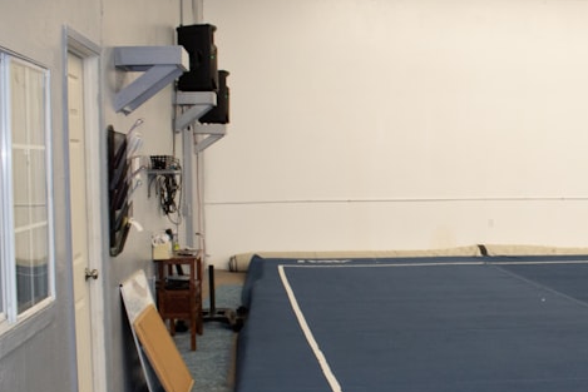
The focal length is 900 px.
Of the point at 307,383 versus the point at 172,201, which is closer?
the point at 307,383

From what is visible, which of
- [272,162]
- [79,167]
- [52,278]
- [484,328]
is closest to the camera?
[52,278]

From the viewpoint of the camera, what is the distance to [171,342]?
606cm

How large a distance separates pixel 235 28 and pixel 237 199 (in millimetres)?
2223

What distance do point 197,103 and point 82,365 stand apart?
11.8ft

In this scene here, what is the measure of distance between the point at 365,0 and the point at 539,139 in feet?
9.90

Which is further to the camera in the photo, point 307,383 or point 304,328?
point 304,328

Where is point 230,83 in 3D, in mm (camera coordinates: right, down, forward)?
(-808, -1454, 11892)

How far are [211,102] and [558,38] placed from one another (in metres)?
6.39

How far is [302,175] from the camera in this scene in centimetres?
1199

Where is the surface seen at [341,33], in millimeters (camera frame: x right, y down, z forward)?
(639, -2148, 11978)

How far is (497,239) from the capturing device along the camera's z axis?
478 inches

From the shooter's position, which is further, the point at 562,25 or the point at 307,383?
the point at 562,25

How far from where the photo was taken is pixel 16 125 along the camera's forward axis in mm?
3318

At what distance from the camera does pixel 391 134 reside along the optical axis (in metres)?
12.0

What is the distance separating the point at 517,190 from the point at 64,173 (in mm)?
9123

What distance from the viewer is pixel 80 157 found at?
4655mm

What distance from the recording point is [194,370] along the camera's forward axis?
21.5 feet

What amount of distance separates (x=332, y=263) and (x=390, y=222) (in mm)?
1548

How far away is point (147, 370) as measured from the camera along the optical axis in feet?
17.8

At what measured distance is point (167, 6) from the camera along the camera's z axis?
8.03 metres

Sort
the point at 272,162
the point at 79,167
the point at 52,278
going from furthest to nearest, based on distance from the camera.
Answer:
the point at 272,162 > the point at 79,167 > the point at 52,278

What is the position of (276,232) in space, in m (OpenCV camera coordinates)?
(-0.22, 0.48, 11.97)
